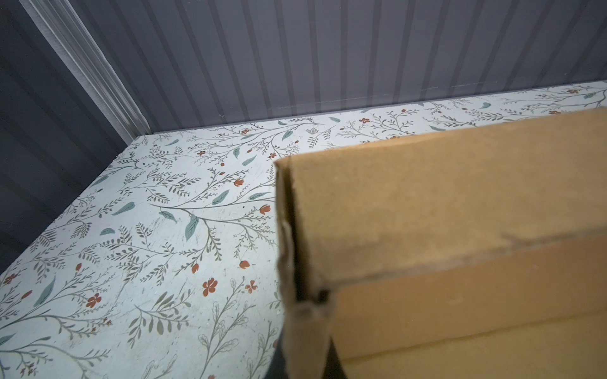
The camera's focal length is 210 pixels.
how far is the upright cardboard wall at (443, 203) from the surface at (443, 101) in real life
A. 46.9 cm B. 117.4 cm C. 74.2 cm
A
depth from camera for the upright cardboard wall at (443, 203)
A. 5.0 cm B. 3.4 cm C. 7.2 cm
A
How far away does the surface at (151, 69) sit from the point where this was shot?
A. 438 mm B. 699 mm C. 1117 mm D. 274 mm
A
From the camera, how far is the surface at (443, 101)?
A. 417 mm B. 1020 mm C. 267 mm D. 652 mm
A
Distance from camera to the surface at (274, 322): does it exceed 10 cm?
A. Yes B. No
A
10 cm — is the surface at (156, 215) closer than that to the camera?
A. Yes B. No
B
